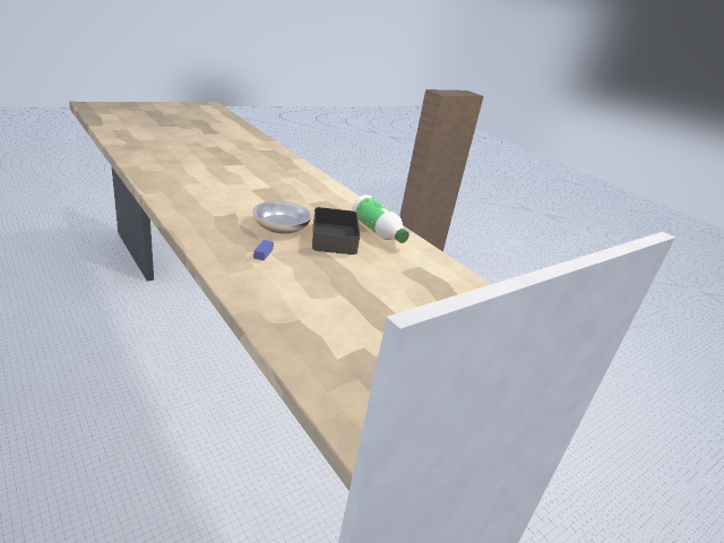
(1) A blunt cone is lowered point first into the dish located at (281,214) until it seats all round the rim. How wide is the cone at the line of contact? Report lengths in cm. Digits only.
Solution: 12
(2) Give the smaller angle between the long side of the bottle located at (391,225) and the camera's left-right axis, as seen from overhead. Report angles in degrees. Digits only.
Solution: 57
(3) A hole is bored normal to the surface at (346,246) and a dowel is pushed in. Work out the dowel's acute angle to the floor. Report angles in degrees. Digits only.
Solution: 0
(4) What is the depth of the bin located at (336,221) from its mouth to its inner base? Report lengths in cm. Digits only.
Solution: 4
